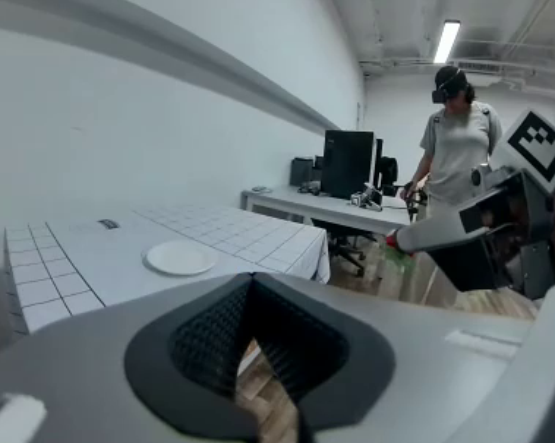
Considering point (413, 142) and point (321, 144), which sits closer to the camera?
point (321, 144)

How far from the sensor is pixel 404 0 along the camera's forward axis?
176.6 cm

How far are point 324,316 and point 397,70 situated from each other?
17.422 ft

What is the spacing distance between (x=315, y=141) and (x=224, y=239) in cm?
204.2

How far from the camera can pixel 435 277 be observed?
1.32m

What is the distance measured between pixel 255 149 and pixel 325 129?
5.065 ft

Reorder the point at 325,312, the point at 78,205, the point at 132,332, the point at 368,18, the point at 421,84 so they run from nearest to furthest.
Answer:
1. the point at 132,332
2. the point at 325,312
3. the point at 78,205
4. the point at 368,18
5. the point at 421,84

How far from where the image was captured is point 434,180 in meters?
1.16

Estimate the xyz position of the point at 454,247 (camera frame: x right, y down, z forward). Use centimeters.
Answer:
(15.5, 3.0, 17.4)

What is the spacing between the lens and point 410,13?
1995 millimetres

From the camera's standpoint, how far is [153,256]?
1.407 ft

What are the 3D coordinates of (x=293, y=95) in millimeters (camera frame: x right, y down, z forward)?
(133, -902, 1425)

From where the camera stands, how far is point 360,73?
3665 millimetres

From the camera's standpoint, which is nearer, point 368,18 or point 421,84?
point 368,18

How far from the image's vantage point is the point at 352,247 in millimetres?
2378

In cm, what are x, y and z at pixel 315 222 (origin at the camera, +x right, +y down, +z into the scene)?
(36.3, 1.9, 213.8)

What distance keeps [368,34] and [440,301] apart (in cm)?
366.4

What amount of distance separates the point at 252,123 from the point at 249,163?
26.0 cm

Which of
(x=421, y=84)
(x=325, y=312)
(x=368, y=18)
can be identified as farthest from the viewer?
(x=421, y=84)

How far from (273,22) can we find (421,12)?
275.7cm

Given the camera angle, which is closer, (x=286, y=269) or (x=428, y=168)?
(x=286, y=269)

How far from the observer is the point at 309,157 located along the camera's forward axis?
7.479 ft

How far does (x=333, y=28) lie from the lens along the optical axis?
195.8 centimetres
